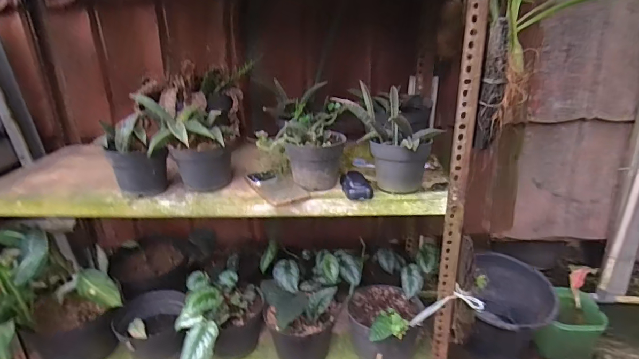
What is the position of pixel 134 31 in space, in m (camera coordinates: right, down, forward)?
(-0.594, -0.476, 1.258)

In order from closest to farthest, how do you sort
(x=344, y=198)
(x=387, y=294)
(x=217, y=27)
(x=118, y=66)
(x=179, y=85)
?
1. (x=344, y=198)
2. (x=179, y=85)
3. (x=387, y=294)
4. (x=217, y=27)
5. (x=118, y=66)

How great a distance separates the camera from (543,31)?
3.656ft

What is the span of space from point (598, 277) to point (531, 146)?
482 mm

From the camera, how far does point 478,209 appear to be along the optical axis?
1.234m

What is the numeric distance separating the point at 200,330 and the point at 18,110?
3.143 feet

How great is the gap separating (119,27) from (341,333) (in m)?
1.132

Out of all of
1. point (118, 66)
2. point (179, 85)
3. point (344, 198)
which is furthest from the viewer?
point (118, 66)

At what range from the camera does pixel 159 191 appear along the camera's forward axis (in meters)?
0.791

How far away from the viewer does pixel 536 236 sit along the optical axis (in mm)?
1184

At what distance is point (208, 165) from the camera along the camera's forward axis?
774mm

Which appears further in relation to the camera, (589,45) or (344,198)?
(589,45)

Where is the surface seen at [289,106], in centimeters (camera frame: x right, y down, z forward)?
(-7.1, -17.1, 91.7)

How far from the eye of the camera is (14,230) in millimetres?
869

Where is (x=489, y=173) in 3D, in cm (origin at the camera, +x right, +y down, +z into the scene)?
(51.6, -1.9, 119.3)

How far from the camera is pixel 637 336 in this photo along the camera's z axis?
3.847ft

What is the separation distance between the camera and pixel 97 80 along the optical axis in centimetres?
121.3

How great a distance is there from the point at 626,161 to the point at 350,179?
886 millimetres

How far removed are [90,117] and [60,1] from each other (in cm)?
32.7

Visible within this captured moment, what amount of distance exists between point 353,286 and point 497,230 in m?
0.544

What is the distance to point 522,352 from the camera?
42.40 inches

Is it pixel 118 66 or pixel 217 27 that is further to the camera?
pixel 118 66

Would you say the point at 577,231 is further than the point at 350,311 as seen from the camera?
Yes
